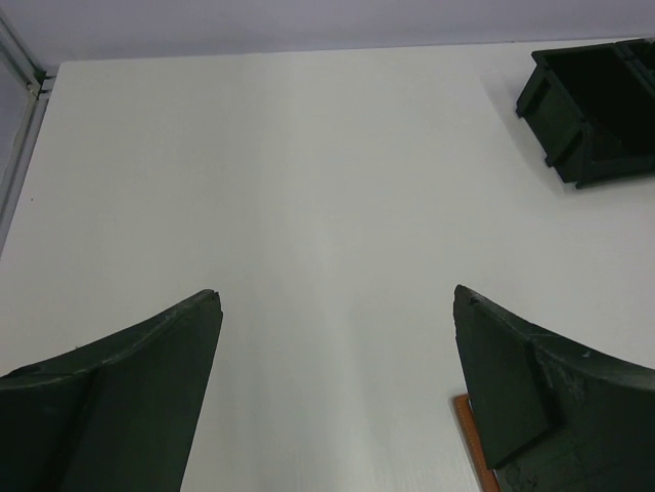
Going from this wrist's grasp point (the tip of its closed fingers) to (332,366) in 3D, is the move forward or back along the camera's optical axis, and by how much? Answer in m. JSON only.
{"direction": "forward", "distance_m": 0.231}

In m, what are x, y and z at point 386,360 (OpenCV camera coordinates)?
(0.052, 0.109, 0.385)

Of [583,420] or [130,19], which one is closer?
[583,420]

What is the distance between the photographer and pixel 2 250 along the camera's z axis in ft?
1.42

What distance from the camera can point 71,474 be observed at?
2.75 inches

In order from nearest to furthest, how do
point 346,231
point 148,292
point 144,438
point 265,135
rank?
point 144,438, point 148,292, point 346,231, point 265,135

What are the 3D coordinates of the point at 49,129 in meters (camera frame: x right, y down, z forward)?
(-0.366, -0.151, 0.511)

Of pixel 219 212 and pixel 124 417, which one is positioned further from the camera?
pixel 219 212

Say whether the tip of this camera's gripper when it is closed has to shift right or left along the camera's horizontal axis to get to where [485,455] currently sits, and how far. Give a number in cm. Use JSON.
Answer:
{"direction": "right", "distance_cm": 4.4}

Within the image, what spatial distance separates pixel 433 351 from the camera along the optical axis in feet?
1.28

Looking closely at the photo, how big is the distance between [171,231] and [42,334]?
6.18 inches

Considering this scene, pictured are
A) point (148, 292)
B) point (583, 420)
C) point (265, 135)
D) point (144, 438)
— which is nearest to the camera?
point (583, 420)

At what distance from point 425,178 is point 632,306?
264mm

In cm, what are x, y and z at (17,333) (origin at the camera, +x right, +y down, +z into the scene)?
(-30.6, 8.4, 38.4)

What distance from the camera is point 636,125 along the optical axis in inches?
19.54

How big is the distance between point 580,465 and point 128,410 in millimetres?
90

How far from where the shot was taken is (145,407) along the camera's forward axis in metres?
0.09

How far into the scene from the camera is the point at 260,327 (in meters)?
0.40

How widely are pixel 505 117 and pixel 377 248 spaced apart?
28.5 cm

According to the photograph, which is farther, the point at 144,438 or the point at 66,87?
the point at 66,87

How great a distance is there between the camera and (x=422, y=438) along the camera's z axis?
35.3cm

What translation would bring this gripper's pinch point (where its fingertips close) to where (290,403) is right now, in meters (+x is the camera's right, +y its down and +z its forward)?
(-0.040, 0.123, 0.214)

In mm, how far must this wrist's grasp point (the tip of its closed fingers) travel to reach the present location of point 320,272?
278

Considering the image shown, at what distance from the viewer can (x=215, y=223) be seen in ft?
1.48

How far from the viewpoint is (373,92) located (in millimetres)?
566

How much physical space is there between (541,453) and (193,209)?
436 millimetres

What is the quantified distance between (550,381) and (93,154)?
55.5cm
